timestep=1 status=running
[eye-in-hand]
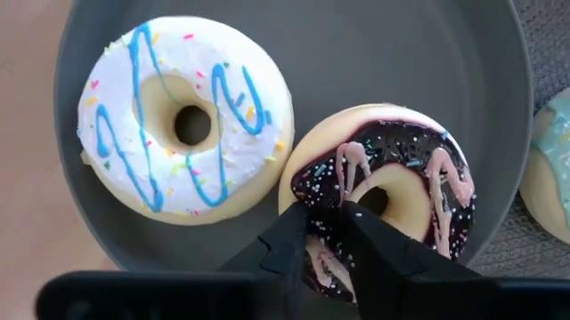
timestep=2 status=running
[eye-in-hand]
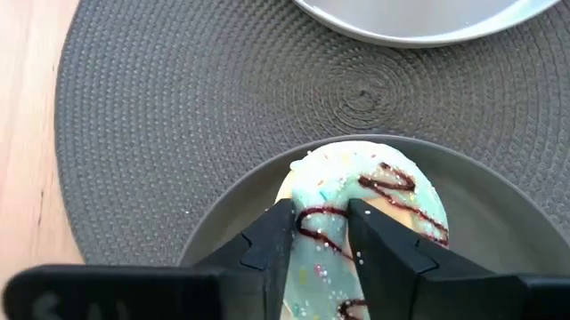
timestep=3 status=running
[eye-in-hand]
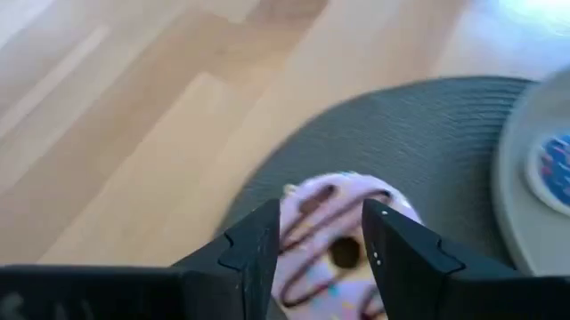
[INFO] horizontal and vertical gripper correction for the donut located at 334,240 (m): 0.015 to the right, 0.038 down
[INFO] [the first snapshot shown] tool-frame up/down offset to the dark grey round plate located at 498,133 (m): 0.021 up
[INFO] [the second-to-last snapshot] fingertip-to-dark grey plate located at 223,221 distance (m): 0.068
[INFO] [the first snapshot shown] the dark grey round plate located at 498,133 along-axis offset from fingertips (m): 0.040
